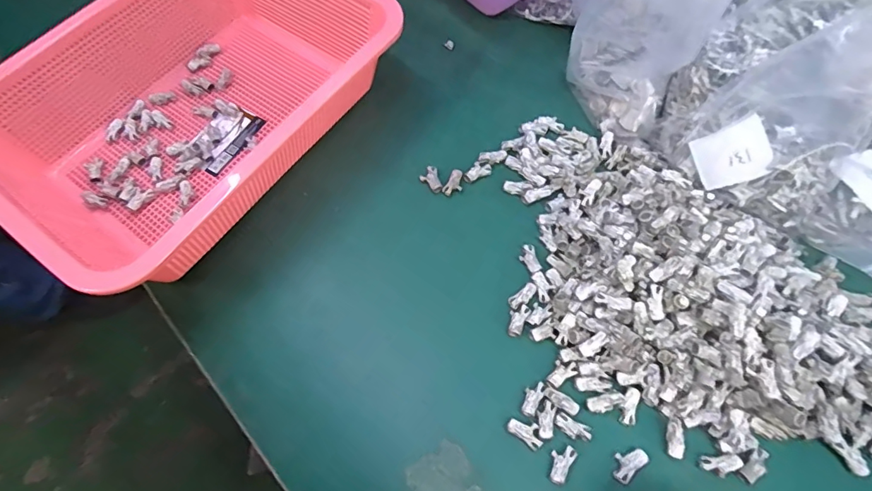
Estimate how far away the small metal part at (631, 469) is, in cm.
29.1
